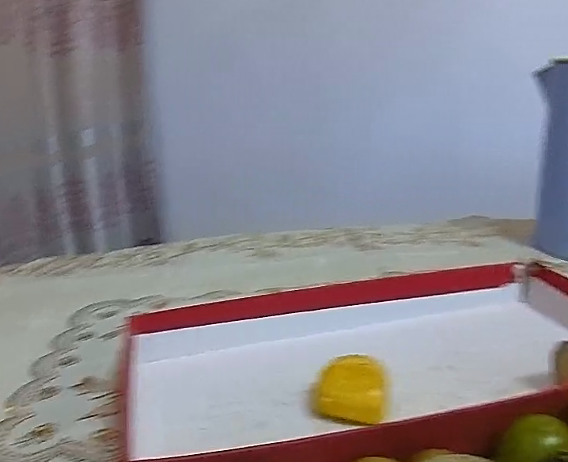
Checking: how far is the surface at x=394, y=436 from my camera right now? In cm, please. Roughly 23.6 cm.
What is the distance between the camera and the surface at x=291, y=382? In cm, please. Roughly 34.7 cm.
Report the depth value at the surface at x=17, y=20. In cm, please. Roughly 105.5 cm.
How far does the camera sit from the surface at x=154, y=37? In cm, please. Roughly 141.3 cm.
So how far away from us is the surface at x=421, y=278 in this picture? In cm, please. Roughly 43.9 cm.
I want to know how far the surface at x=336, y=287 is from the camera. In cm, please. Roughly 42.6 cm.
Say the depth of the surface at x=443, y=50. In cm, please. Roughly 123.7 cm.
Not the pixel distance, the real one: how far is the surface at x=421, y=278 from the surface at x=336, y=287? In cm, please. Roughly 6.7 cm.
